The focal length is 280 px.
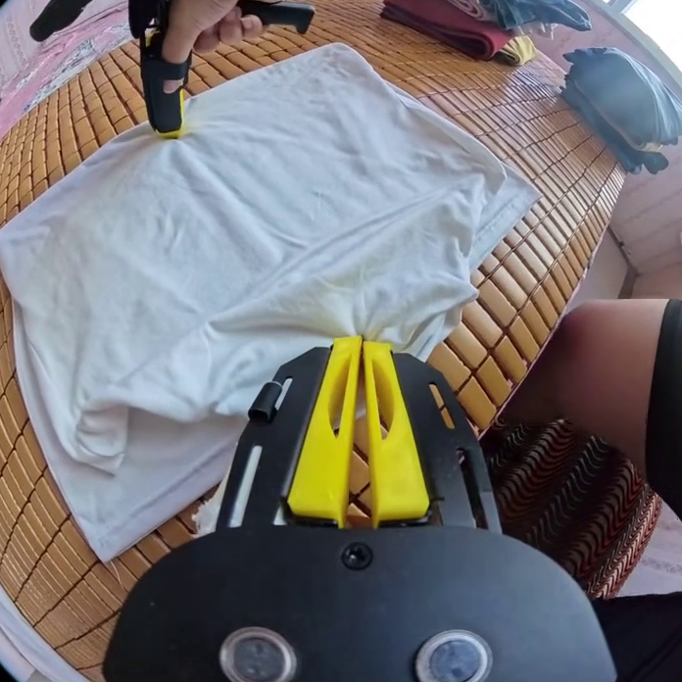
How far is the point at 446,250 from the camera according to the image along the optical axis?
8.85 inches

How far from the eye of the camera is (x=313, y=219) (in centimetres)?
22.0

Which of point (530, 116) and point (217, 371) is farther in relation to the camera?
point (530, 116)

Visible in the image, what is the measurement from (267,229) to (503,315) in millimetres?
224

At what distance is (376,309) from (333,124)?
0.699ft

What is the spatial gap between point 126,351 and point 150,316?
34mm

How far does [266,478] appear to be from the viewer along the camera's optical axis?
67mm

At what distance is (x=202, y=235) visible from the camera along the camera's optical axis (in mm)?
205

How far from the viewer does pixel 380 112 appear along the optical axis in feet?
0.82

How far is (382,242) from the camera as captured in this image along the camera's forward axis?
0.22 meters

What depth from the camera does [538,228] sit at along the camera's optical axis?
26.1cm

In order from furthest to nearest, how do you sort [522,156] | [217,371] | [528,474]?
[528,474], [522,156], [217,371]

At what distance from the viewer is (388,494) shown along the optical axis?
0.06 m

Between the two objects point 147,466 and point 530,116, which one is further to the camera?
point 530,116

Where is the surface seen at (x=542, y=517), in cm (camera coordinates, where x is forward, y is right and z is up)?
(31.9, 32.1, -29.3)

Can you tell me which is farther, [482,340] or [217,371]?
[482,340]

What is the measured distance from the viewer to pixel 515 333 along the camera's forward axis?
0.23m

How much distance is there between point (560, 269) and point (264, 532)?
369 millimetres

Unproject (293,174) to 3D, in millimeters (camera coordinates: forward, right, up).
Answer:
(226, -46, 152)

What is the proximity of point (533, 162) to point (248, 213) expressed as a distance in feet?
1.31

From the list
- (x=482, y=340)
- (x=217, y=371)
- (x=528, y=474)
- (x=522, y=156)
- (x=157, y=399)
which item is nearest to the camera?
(x=157, y=399)

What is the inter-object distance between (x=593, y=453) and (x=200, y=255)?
1.973 feet

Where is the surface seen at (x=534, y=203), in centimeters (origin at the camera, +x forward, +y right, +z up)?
(25.6, 23.0, 16.8)
